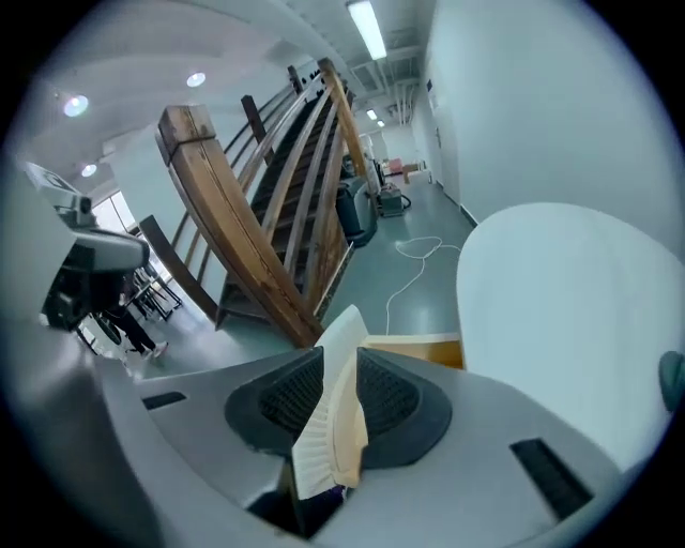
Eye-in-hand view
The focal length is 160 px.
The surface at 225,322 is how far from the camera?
4.8ft
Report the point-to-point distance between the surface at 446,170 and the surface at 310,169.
7.7ft
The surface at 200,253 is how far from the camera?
4.7ft
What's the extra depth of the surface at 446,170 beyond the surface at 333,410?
6.2ft
